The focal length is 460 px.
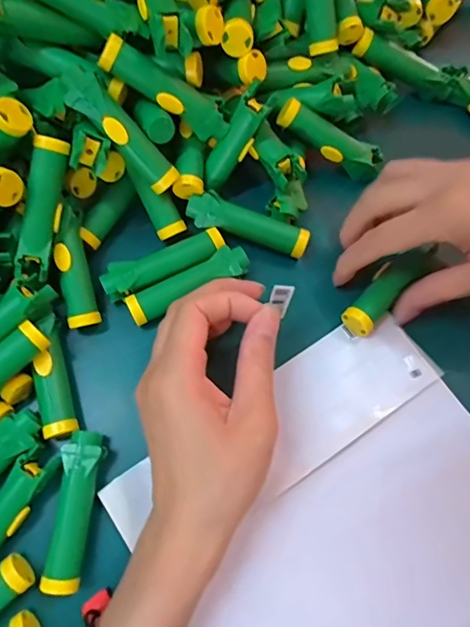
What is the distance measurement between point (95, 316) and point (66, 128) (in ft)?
0.375

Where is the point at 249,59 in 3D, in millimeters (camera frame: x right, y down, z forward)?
(9, -156, 285)

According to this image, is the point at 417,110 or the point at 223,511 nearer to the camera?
the point at 223,511

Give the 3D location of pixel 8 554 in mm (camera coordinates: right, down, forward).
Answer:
(-123, 131, 251)

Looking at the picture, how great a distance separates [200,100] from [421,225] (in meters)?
0.148

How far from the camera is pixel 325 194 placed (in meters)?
0.350

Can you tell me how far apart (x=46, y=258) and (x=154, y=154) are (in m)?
0.089

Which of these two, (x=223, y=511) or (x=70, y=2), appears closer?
(x=223, y=511)

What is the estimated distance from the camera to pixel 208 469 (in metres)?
0.214

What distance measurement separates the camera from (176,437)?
220mm

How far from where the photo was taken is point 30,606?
25.2 cm

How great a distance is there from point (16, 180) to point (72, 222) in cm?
4.4

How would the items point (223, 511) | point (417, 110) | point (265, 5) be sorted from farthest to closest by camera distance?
point (417, 110)
point (265, 5)
point (223, 511)

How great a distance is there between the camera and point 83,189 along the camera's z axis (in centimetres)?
29.4

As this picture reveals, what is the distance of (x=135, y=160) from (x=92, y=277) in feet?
0.261

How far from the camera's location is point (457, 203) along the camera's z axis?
0.768 feet

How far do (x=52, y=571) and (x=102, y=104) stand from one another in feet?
0.834

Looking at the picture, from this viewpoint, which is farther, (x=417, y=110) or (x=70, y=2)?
(x=417, y=110)

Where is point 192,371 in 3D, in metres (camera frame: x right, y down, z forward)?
(-0.021, 0.028, 0.226)

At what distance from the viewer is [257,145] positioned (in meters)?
0.302

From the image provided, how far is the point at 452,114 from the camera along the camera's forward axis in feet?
1.175

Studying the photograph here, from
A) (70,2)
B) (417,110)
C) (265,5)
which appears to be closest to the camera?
(70,2)

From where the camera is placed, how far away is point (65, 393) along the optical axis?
0.277 meters
